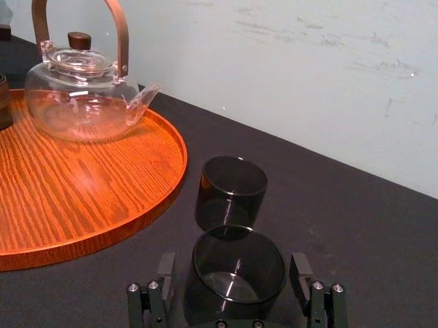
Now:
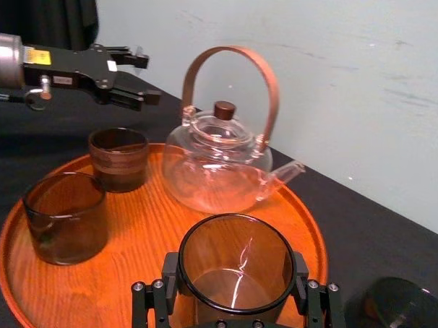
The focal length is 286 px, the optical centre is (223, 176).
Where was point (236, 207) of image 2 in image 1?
[110, 134]
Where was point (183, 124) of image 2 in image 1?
[44, 61]
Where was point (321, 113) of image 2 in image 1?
[190, 50]
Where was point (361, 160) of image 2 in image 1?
[229, 89]
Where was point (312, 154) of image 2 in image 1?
[190, 90]
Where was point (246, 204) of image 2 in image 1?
[118, 131]
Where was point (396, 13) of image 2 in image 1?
out of view
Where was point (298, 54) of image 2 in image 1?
out of view
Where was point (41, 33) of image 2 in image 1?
out of view
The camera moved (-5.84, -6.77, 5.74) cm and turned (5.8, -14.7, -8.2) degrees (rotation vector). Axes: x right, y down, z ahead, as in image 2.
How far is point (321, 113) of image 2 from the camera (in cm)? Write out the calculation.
In image 1: (190, 50)
Lens distortion: small
With the camera's turn undone = (190, 50) rotated by (-5.8, 14.7, 8.2) degrees = (279, 84)
Parallax in x = 279 - 321 = -42 px
Pixels from centre = 279 - 223 = 56 px
Depth = (focal length · move right - pixels from centre · move ahead) / parallax = (286 · (-5.84) - 56 · 5.74) / (-42) = (-1670.24 - 321.44) / (-42) = -1991.68 / (-42) = 47.4 cm
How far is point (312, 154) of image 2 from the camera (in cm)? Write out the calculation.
In image 1: (190, 90)
Lens distortion: small
With the camera's turn undone = (190, 90) rotated by (-5.8, 14.7, 8.2) degrees = (274, 122)
Parallax in x = 274 - 312 = -38 px
Pixels from centre = 274 - 223 = 51 px
Depth = (focal length · move right - pixels from centre · move ahead) / parallax = (286 · (-5.84) - 51 · 5.74) / (-38) = (-1670.24 - 292.74) / (-38) = -1962.98 / (-38) = 51.7 cm
